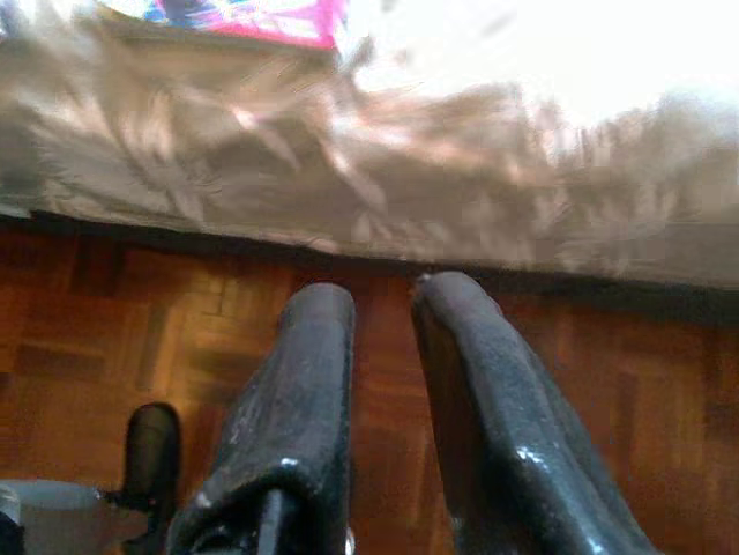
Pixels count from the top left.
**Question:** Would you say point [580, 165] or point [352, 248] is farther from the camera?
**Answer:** point [352, 248]

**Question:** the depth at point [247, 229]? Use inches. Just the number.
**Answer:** 19.2

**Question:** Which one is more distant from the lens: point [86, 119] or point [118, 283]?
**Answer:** point [118, 283]

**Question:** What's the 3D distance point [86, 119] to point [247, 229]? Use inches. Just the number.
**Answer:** 7.6

